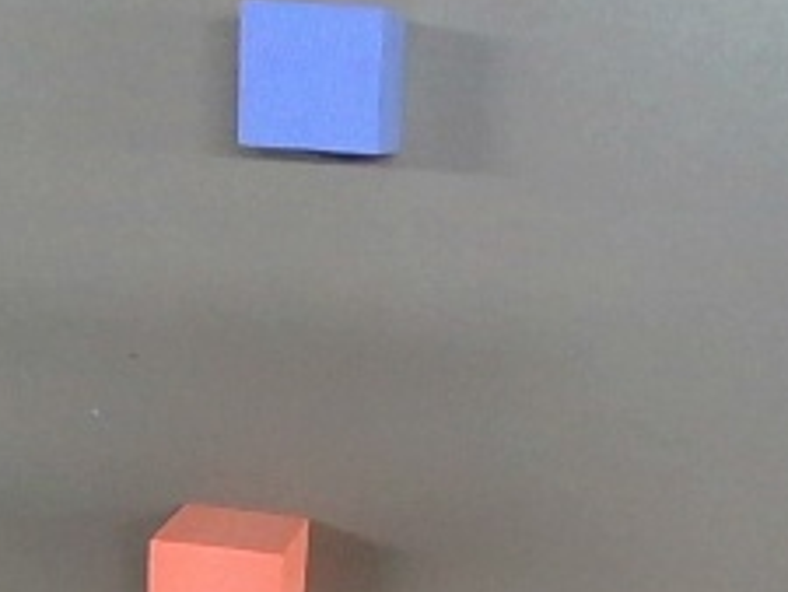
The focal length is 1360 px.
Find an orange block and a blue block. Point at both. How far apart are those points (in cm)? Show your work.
Orange block: at (222, 565), depth ≈ 62.2 cm
Blue block: at (323, 64), depth ≈ 56.7 cm
Difference in the image plane ≈ 22.2 cm
Depth difference = 62.2 - 56.7 = 5.5 cm
Total distance = sqrt(difference in the image plane^2 + depth difference^2) = sqrt(22.2^2 + 5.5^2) = 22.9 cm
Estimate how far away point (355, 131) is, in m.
0.57
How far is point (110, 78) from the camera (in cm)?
63.0
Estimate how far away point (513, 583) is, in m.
0.68
